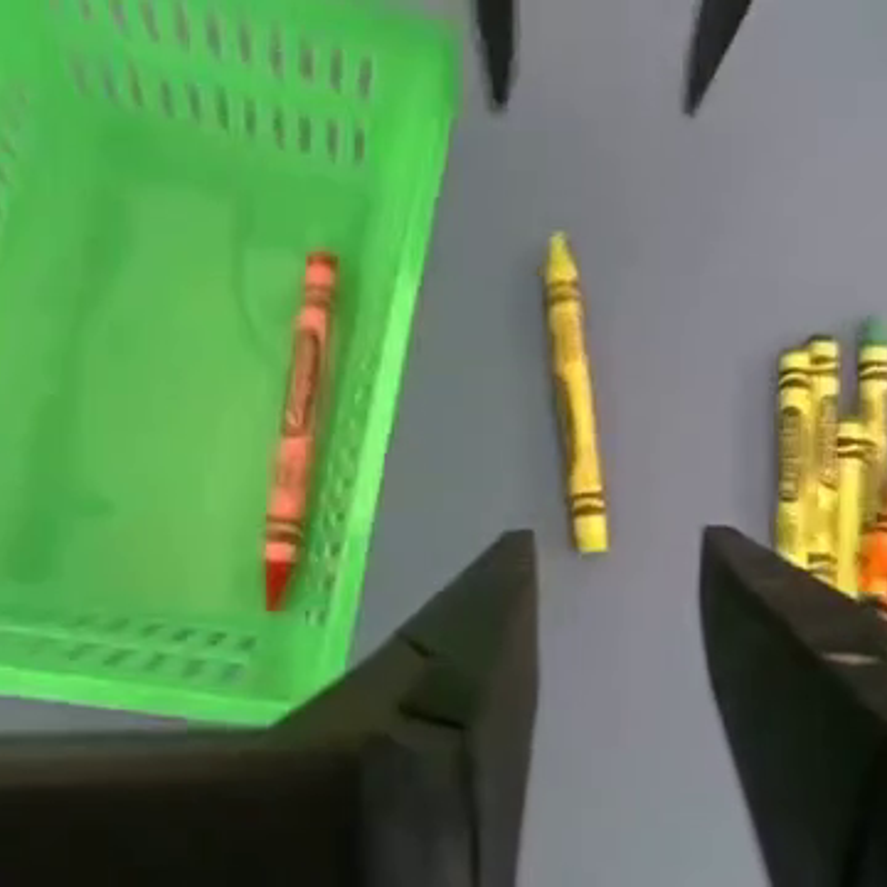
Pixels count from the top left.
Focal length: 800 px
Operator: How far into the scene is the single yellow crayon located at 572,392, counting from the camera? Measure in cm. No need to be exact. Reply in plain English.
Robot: The z-distance from the camera to the single yellow crayon located at 572,392 is 22 cm.
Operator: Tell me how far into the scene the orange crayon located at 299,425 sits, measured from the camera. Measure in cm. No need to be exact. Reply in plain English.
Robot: The distance from the camera to the orange crayon located at 299,425 is 20 cm.
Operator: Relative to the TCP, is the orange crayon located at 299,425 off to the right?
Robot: no
